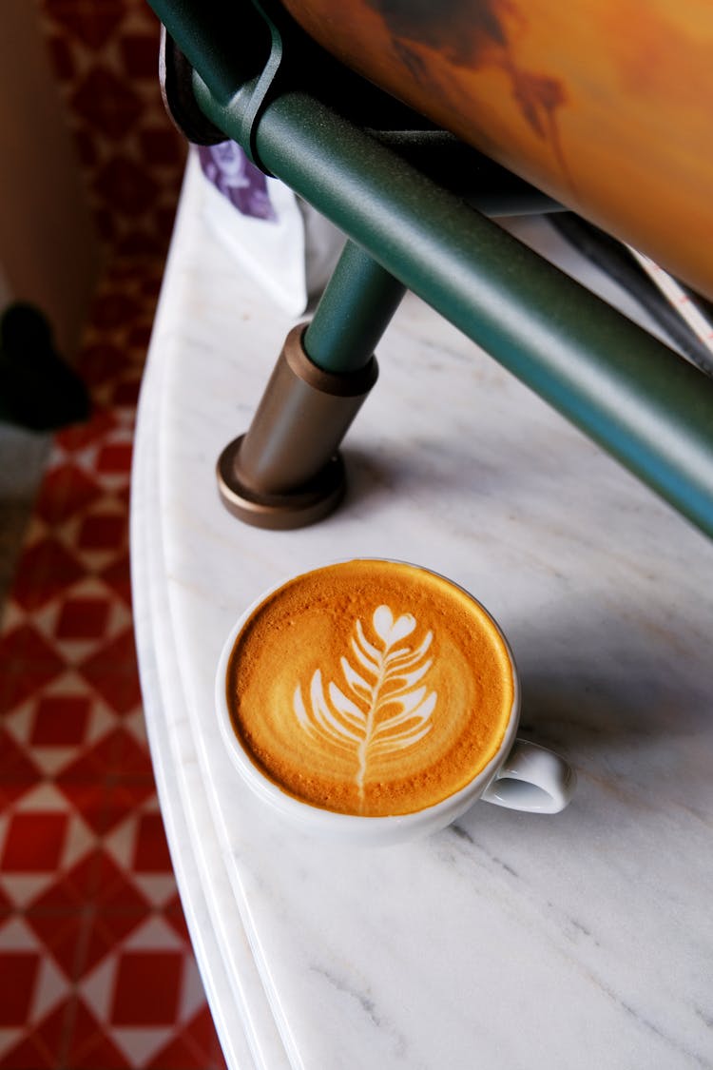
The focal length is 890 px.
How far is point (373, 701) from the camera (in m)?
0.251
